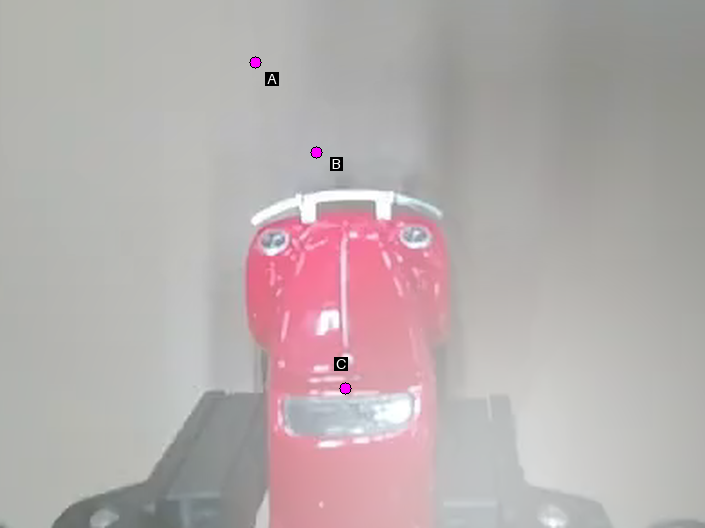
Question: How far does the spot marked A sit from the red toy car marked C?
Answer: Around 0.096 m, point to point.

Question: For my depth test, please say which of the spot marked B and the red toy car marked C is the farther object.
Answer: It's the spot marked B.

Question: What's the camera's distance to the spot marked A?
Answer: Depth: 0.182 m.

